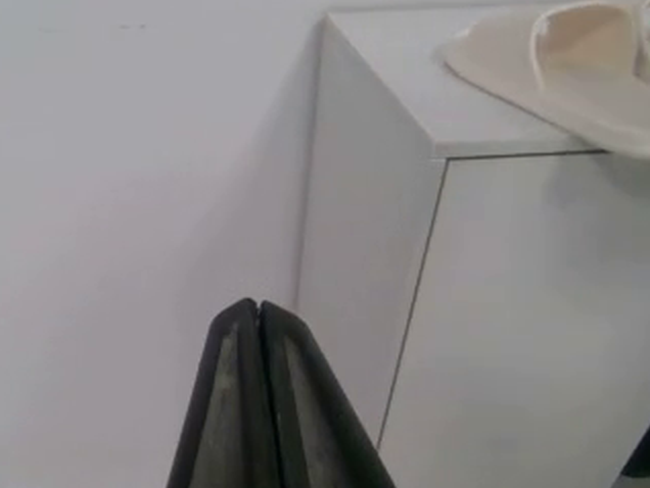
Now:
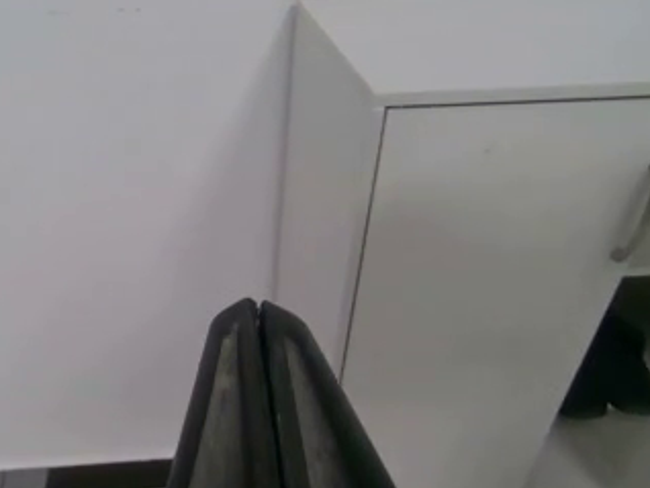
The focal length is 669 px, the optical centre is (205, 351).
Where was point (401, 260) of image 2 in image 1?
[453, 321]
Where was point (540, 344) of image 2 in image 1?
[603, 406]
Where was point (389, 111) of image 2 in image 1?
[450, 162]
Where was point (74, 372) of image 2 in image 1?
[74, 414]
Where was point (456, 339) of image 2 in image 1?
[508, 402]
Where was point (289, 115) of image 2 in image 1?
[314, 141]
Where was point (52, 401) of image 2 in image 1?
[50, 443]
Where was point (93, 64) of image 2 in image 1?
[93, 86]
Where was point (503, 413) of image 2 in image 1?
[554, 475]
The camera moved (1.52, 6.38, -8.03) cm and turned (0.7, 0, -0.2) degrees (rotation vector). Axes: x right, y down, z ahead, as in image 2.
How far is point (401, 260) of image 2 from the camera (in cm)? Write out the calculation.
In image 1: (453, 321)
Lens distortion: small
Without the rotation = (453, 321) rotated by (-0.7, 0, 0.2) degrees = (453, 330)
Shift in y = 330 - 260 = 70 px
Pixels from centre = 330 - 351 = -21 px
Depth = (focal length * move down - pixels from centre * move ahead) / shift = (669 * 6.38 - (-21) * (-8.03)) / 70 = (4268.22 - 168.63) / 70 = 4099.59 / 70 = 58.6 cm
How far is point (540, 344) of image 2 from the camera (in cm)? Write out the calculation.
In image 1: (603, 406)
Lens distortion: small
Without the rotation = (603, 406) rotated by (-0.7, 0, 0.2) degrees = (603, 416)
Shift in y = 416 - 344 = 72 px
Pixels from centre = 416 - 351 = 65 px
Depth = (focal length * move down - pixels from centre * move ahead) / shift = (669 * 6.38 - 65 * (-8.03)) / 72 = (4268.22 - (-521.95)) / 72 = 4790.17 / 72 = 66.5 cm
